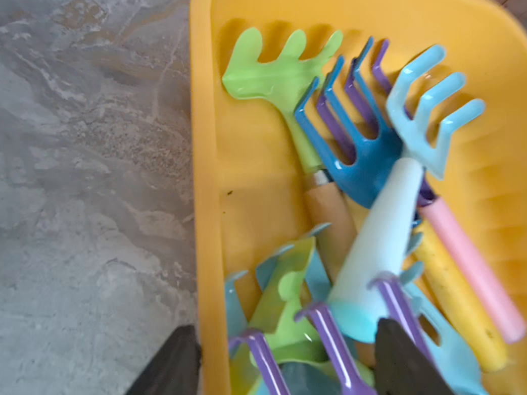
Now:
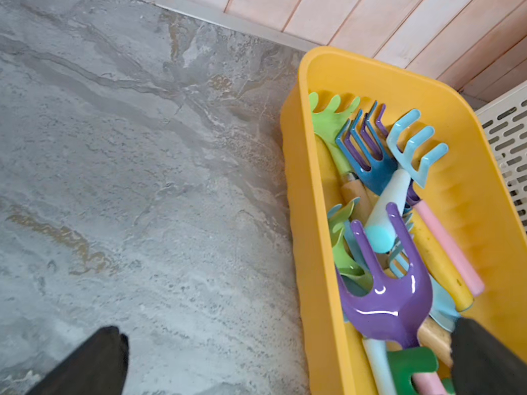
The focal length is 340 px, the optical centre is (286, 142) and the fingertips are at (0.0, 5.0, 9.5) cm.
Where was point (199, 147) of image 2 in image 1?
[25, 148]
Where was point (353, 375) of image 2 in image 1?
out of view
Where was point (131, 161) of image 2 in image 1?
out of view
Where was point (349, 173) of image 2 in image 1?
[318, 170]
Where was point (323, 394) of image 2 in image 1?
out of view
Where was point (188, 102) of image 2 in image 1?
[5, 57]
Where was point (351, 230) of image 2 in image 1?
[306, 308]
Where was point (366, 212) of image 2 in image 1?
[344, 245]
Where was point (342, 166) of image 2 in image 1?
[307, 157]
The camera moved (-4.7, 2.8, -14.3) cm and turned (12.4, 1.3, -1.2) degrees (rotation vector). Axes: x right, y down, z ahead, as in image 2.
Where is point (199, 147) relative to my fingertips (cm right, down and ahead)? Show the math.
In image 1: (25, 148)
Lens distortion: small
Corrected for the turn = (25, 148) rotated by (-12.4, -1.3, 1.2) degrees = (5, 218)
Parallax in x = 5 - 199 = -194 px
Pixels from centre = 5 - 286 = -281 px
Depth = (focal length * move right - pixels from centre * move ahead) / parallax = (340 * (-4.7) - (-281) * (-14.3)) / (-194) = (-1598 - 4018.3) / (-194) = -5616.3 / (-194) = 28.9 cm
Right of the camera = (x - centre x) * depth / focal length = (199 - 286) * 28.9 / 340 = -7.4 cm
Down from the camera = (y - centre y) * depth / focal length = (147 - 142) * 28.9 / 340 = 0.4 cm
Offset = (right, down, depth) - fingertips = (-7.4, 0.4, 28.9) - (0.0, 5.0, 9.5) = (-7.4, -4.6, 19.4) cm
Is that point where the fingertips would close? no
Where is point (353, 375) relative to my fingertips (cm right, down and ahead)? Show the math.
In image 1: out of view, so can't triangulate
Estimated depth ~ 26.1 cm
Right of the camera ~ 5.2 cm
Down from the camera ~ 16.7 cm
Offset = (right, down, depth) - fingertips = (5.2, 16.7, 26.1) - (0.0, 5.0, 9.5) = (5.2, 11.7, 16.6) cm
Is that point where the fingertips would close? no
